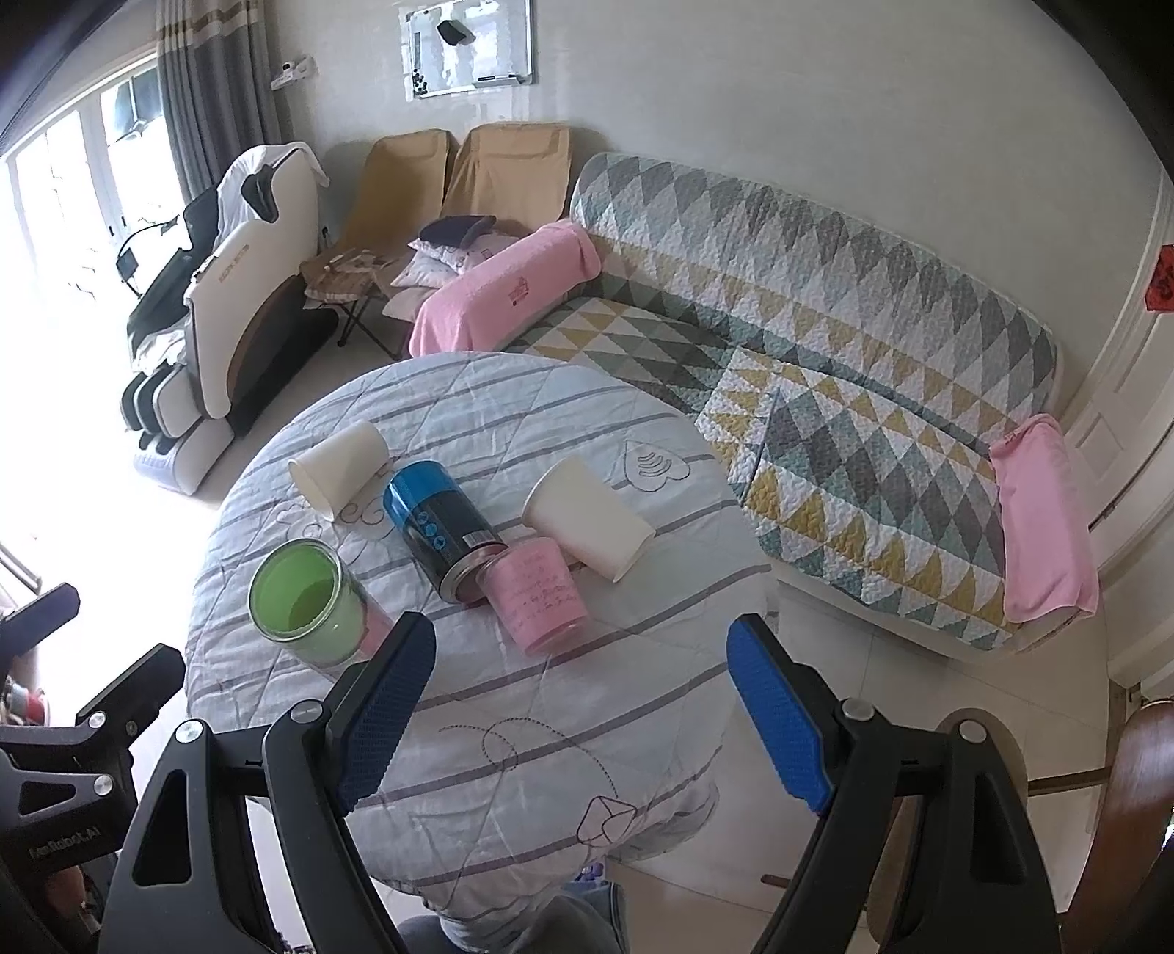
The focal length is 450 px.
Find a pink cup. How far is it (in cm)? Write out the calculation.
Pixel: (532, 591)
Endpoints: (508, 548), (561, 634)
Apparent size = √((561 − 508)² + (634 − 548)²) = 101 px
Actual size ≈ 6.9 cm
Depth = focal length × actual size ÷ apparent size = 450 × 6.9 ÷ 101 = 30.7 cm
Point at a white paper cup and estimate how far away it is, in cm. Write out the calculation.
Pixel: (572, 505)
Endpoints: (539, 481), (640, 553)
Apparent size = √((640 − 539)² + (553 − 481)²) = 124 px
Actual size ≈ 9.2 cm
Depth = focal length × actual size ÷ apparent size = 450 × 9.2 ÷ 124 = 33.4 cm
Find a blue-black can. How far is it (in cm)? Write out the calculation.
Pixel: (446, 531)
Endpoints: (413, 555), (474, 507)
Apparent size = √((474 − 413)² + (555 − 507)²) = 78 px
Actual size ≈ 6.0 cm
Depth = focal length × actual size ÷ apparent size = 450 × 6.0 ÷ 78 = 34.6 cm
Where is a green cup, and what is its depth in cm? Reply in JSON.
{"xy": [307, 604], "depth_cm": 25.3}
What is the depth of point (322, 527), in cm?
39.0
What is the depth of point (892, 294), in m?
0.89
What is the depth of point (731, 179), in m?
1.00
